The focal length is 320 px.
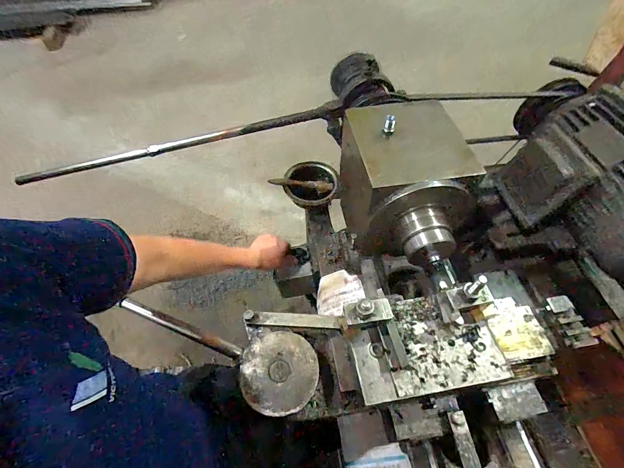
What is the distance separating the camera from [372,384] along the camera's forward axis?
0.362 meters

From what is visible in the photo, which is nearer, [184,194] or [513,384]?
[513,384]

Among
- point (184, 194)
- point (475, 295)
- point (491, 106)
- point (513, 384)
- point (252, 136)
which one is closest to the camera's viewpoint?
point (475, 295)

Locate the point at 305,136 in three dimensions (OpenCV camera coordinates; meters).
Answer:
(-0.034, -0.486, 1.566)

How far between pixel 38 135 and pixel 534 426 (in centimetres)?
95.8

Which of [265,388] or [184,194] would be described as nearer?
[265,388]

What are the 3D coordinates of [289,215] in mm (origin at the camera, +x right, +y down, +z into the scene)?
(-126, -103, 1752)

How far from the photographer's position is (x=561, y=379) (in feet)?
1.659

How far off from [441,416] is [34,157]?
775 millimetres

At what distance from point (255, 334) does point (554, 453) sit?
1.647 feet

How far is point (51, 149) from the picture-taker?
0.563 meters

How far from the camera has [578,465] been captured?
18.67 inches

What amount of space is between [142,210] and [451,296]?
167.9 cm

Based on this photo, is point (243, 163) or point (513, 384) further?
point (243, 163)

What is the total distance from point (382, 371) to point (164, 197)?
1634mm

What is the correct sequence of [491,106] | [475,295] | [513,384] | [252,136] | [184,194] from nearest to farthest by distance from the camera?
1. [475,295]
2. [513,384]
3. [491,106]
4. [252,136]
5. [184,194]

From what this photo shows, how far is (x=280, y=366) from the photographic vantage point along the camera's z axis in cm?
40.1

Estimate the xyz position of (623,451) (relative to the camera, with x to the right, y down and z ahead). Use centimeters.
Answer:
(43.6, 30.4, 44.2)

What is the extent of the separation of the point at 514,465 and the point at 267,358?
33.1cm

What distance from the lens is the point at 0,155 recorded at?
1.806 ft

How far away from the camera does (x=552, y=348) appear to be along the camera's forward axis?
0.416 meters

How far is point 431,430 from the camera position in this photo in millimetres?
382

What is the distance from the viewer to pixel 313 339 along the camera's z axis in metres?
0.443
